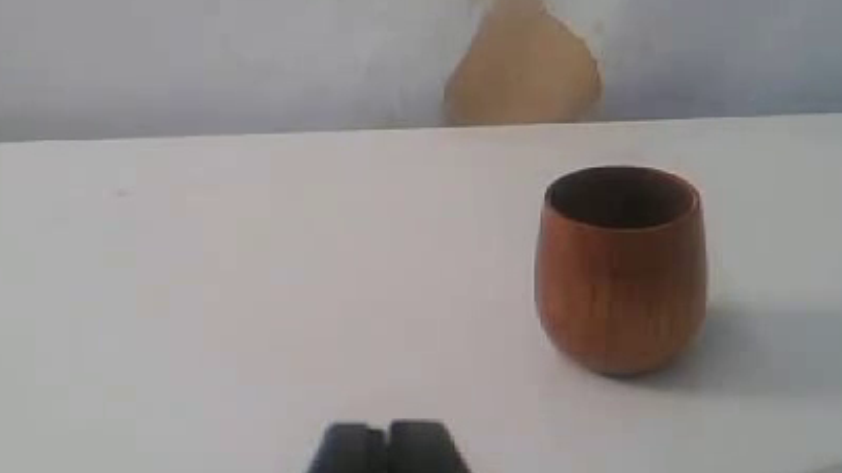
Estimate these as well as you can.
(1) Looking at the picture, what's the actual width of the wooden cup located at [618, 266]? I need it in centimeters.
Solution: I'd estimate 6.9 centimetres.
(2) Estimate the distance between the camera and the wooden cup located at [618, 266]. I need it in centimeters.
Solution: Around 41.4 centimetres.
